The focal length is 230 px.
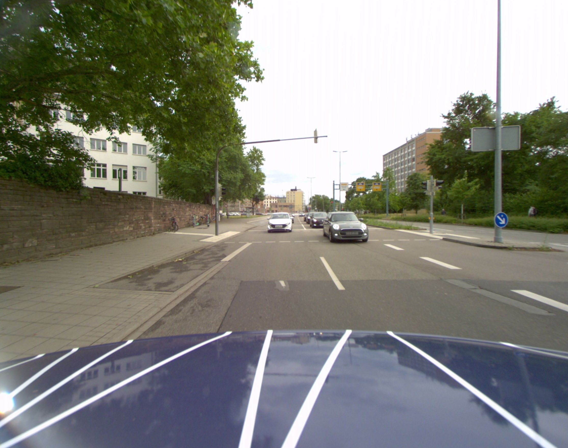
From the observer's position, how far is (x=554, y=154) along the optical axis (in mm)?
24670

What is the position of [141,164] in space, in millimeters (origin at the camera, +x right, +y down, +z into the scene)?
(-19793, -8294, 30727)

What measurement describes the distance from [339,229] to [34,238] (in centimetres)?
1090

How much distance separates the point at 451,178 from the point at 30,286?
1775 inches

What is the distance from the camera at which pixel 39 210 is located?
21.3 ft

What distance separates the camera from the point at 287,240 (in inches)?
526

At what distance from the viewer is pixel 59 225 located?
23.6 feet

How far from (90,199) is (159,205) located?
5.81 m

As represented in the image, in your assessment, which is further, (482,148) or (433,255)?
(482,148)

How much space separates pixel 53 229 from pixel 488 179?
46676 mm

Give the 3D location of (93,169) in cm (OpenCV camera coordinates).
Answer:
(-928, -264, 1063)

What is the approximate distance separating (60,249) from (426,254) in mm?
12498

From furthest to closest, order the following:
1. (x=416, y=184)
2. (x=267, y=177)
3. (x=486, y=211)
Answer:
(x=416, y=184) → (x=267, y=177) → (x=486, y=211)

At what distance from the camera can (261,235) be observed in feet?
52.5

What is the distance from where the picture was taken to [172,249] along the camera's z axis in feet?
31.9

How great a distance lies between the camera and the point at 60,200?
7.23 metres

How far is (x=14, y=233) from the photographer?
19.2ft

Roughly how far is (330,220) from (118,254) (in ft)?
31.7

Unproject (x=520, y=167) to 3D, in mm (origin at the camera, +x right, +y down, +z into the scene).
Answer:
(29503, -7233, 30873)

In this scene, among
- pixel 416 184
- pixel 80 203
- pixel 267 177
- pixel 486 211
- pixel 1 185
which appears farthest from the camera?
pixel 416 184

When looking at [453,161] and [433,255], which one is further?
[453,161]

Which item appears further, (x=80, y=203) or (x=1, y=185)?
(x=80, y=203)

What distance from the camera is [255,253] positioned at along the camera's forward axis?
925cm
